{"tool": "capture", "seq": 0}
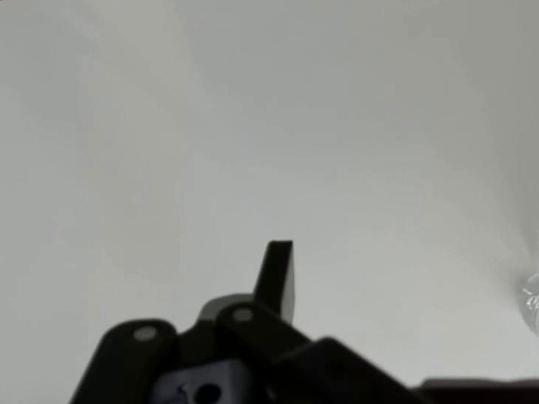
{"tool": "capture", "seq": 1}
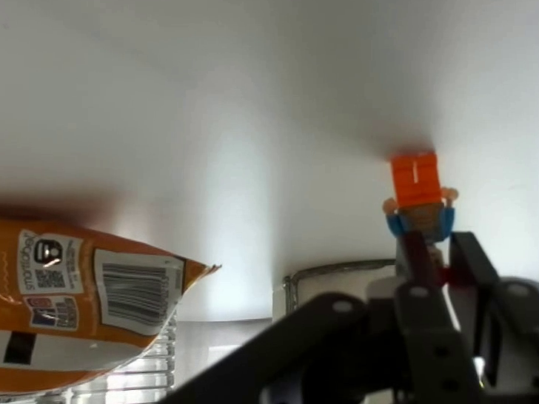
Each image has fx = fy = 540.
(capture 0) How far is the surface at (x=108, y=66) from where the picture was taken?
42.2 centimeters
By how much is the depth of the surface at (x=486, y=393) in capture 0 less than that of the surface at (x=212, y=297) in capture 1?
36.7 centimeters
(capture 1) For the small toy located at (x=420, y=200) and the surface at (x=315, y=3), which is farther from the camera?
the small toy located at (x=420, y=200)
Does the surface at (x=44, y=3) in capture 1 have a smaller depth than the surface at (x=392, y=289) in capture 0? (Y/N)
Y
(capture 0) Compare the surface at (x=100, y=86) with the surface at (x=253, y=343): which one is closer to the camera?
the surface at (x=253, y=343)
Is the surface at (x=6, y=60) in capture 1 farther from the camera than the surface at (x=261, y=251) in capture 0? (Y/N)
N
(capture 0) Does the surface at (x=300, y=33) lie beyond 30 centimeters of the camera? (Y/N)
Y
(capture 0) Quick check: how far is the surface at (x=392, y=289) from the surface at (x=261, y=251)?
11.9 centimeters
